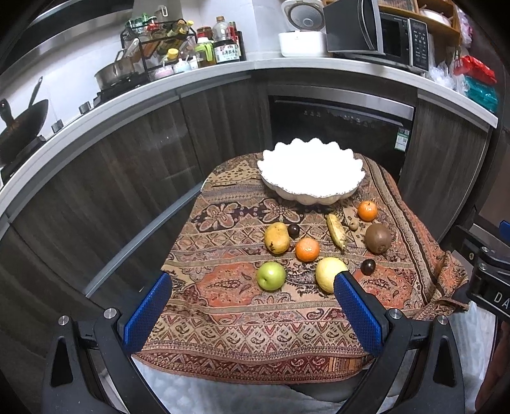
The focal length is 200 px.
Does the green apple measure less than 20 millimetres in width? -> No
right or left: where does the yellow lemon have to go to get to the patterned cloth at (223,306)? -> Left
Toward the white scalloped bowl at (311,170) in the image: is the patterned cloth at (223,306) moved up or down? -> Up
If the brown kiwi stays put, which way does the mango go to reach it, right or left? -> Right
